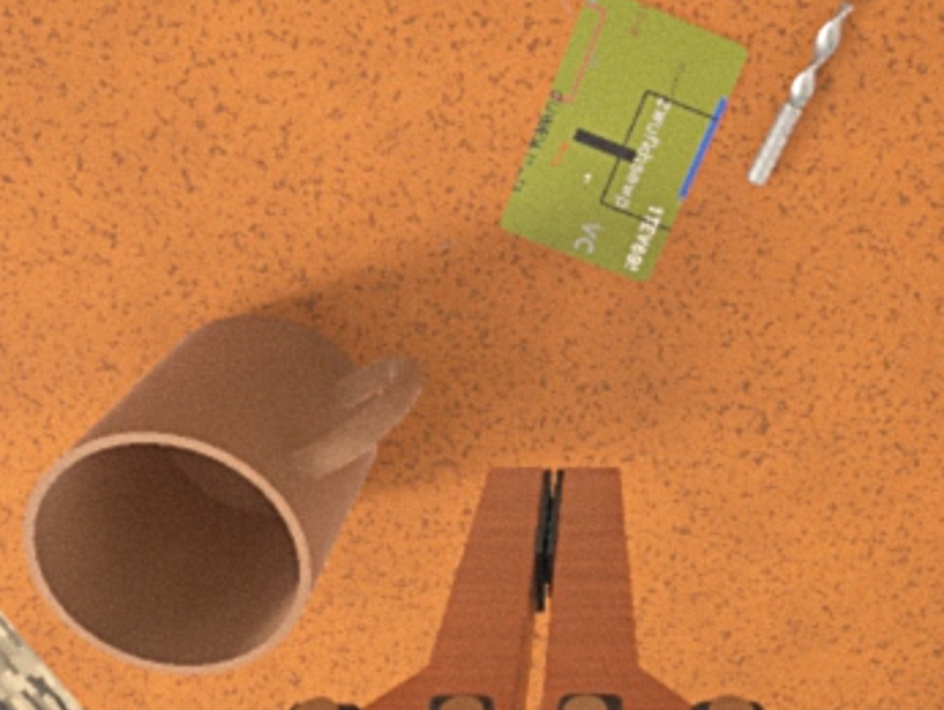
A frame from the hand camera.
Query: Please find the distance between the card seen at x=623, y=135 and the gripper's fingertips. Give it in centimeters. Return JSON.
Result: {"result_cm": 19}
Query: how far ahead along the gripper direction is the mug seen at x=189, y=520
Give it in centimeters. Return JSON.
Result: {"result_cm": 17}
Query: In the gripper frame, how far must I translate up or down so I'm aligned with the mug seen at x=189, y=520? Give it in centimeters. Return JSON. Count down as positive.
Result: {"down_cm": 12}
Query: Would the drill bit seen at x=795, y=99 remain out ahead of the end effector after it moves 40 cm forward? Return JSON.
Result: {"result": false}
